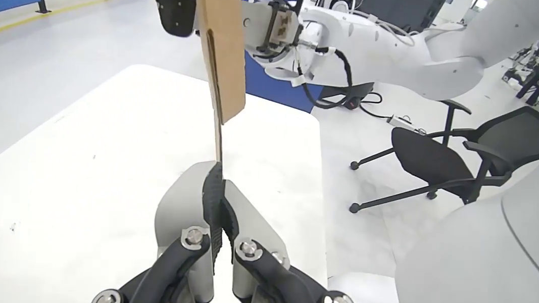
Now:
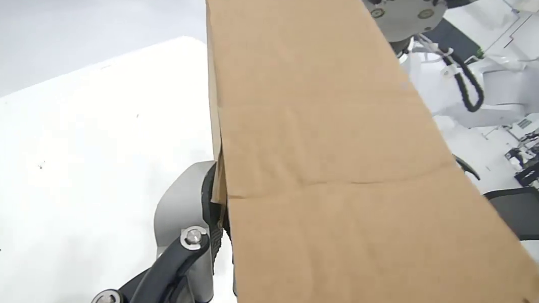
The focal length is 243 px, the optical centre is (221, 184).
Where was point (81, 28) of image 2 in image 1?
[50, 78]
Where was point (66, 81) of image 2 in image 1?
[27, 143]
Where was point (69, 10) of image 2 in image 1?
[36, 65]
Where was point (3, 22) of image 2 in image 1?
out of view
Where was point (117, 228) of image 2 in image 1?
[91, 262]
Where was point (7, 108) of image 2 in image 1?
out of view
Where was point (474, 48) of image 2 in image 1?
out of view
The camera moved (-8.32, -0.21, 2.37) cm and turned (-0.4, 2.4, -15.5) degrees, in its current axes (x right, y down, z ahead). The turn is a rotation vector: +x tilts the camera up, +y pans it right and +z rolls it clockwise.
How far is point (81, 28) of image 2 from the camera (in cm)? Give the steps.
Same point in image 1: (50, 78)
Lens distortion: too large to triangulate
Depth ~ 177.3 cm
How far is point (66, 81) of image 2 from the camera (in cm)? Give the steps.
Same point in image 1: (27, 143)
Lens distortion: too large to triangulate
Depth ~ 39.9 cm
